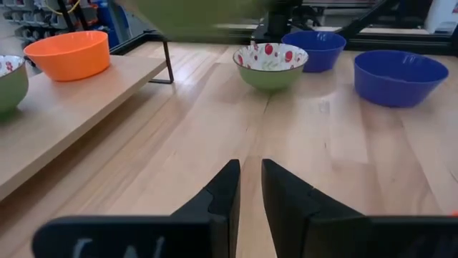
- How much should the claw move across and up or down to aim at the blue bowl at <395, 89>?
- right: 21.7 cm; up: 0.2 cm
- In the wrist camera, up or down from the end effector centerline, how far is the orange bowl at <70, 54>?
- up: 4.6 cm
- The orange bowl at <70, 54>, left or right of the fingertips, and how much?
- left: 24.4 cm
- How far is it, along the gripper's heading, from the fingertips to the blue bowl at <395, 89>?
- 22.4 cm
